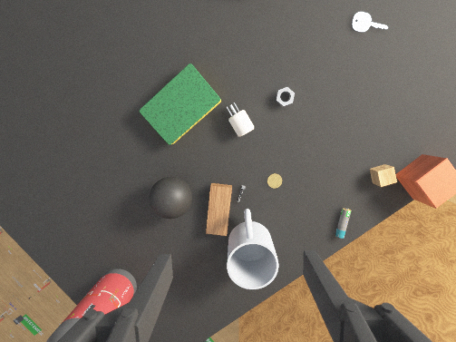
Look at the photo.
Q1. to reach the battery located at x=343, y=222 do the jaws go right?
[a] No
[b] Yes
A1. b

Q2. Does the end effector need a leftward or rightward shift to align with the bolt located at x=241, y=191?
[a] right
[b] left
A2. a

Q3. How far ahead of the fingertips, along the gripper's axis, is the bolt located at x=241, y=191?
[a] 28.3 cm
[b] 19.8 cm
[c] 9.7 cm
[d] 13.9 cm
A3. a

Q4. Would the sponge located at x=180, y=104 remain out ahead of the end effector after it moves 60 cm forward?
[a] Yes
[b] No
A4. b

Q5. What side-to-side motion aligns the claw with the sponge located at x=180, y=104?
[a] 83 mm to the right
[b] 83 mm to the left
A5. b

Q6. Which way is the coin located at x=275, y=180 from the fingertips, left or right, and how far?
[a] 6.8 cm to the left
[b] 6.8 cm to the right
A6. b

